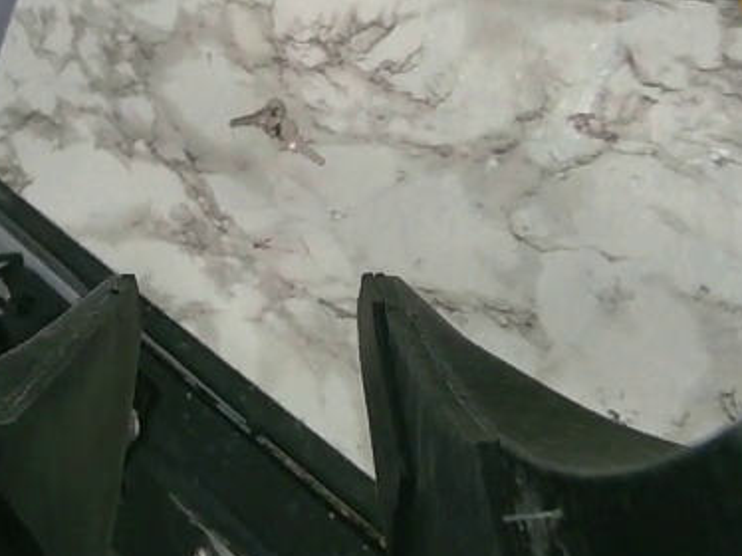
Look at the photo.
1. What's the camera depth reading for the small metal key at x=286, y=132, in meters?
Approx. 0.471 meters.
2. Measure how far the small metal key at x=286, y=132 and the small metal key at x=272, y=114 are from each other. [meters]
Approx. 0.016 meters.
